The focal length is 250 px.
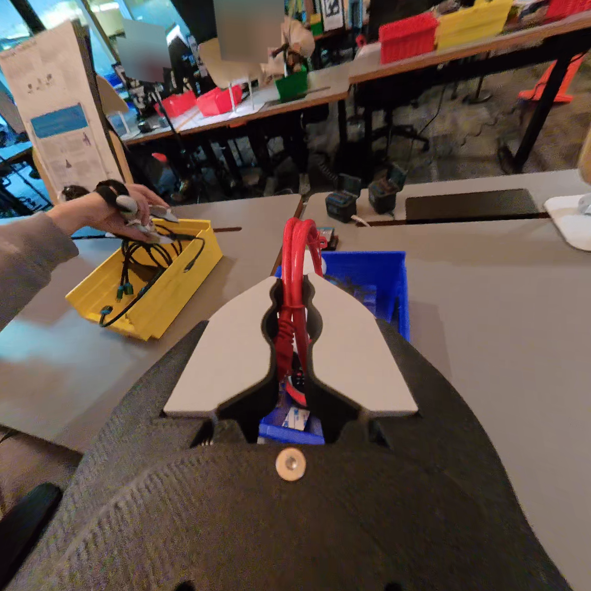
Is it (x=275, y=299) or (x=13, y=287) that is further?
(x=13, y=287)

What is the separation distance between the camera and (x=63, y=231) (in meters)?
0.384

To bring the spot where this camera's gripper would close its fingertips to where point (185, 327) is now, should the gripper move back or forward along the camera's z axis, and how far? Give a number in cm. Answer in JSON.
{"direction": "forward", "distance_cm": 39.2}

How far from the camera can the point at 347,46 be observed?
2603 mm

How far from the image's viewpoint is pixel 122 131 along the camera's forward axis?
79.70 inches

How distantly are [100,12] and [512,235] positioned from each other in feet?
25.646

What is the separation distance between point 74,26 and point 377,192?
84.3 cm

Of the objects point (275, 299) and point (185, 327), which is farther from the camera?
point (185, 327)

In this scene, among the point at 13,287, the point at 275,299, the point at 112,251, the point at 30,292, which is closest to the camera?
the point at 275,299

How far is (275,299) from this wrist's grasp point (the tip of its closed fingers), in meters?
0.035

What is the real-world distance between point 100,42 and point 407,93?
6.560 meters

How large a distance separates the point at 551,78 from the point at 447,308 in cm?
201.1

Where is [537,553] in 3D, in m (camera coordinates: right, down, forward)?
(0.041, 0.044, 0.042)

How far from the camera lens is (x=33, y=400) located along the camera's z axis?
50.6 cm

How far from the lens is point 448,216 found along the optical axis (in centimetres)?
57.4

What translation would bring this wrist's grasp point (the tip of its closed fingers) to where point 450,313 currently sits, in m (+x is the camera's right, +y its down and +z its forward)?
(0.266, 0.040, 0.280)

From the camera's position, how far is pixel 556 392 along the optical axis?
0.322m

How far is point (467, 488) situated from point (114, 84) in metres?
6.612

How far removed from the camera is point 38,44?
641 millimetres

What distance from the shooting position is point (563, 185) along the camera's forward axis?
1.796 ft

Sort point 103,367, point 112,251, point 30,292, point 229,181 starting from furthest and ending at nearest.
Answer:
point 229,181 > point 112,251 > point 103,367 > point 30,292

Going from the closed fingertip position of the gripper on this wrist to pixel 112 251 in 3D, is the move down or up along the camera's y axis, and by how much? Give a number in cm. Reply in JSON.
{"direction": "up", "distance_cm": 14.1}

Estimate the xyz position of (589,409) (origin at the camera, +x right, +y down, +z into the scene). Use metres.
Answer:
(0.360, 0.140, 0.304)

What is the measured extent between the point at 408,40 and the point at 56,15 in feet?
20.888

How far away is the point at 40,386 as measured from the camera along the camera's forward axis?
52.5 cm

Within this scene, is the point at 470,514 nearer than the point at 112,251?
Yes

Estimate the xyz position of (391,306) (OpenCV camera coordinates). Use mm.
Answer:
(173, 20, 445)
